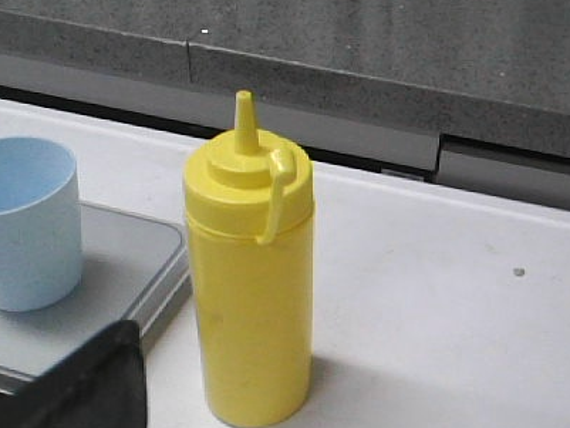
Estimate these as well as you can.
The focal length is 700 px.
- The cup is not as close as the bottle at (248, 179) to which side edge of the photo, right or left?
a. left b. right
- b. right
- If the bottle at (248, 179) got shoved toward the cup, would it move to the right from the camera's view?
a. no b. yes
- a. no
